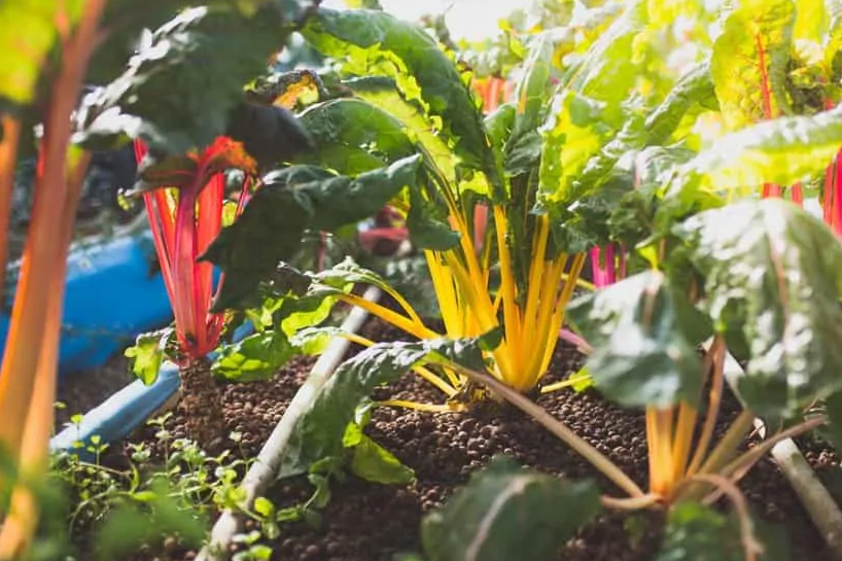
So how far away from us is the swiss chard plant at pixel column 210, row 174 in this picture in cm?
The swiss chard plant at pixel column 210, row 174 sits about 86.0 cm away.
